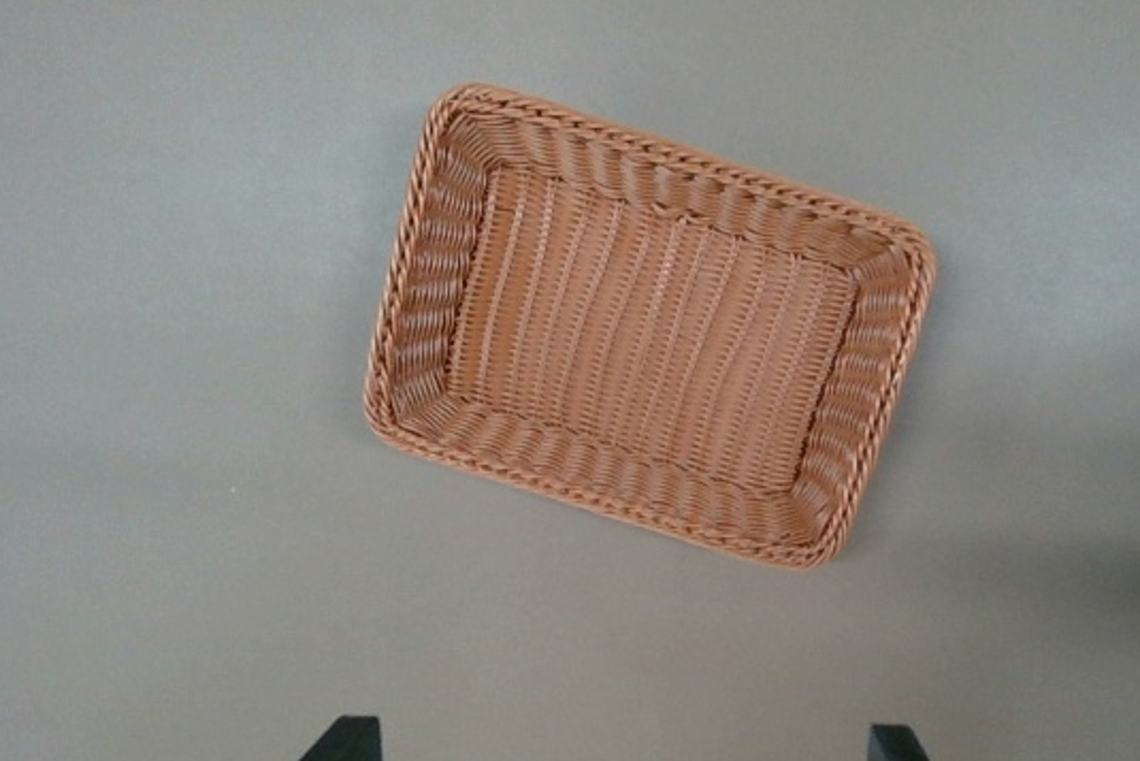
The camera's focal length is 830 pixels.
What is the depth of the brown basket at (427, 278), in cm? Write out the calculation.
True span ≈ 34.7 cm
Edges: (394, 249), (893, 410)
Apparent span = sqrt((893 - 394)^2 + (410 - 249)^2) = 524 px
Distance from the camera = focal length * true span / apparent span = 830 * 34.7 / 524 = 55.0 cm
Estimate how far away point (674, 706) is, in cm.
66.7
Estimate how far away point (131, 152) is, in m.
0.593
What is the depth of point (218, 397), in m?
0.626
